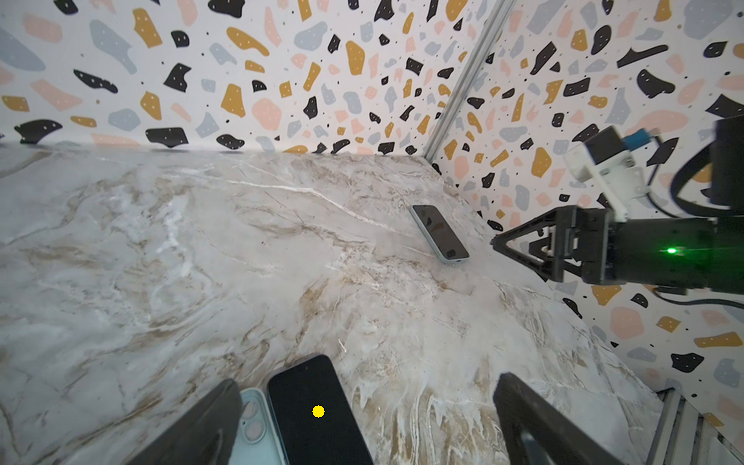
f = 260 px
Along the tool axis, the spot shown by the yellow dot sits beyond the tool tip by 0.105 metres.
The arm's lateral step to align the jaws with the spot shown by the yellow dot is 0.047 metres left.
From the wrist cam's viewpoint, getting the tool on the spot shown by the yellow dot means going down.
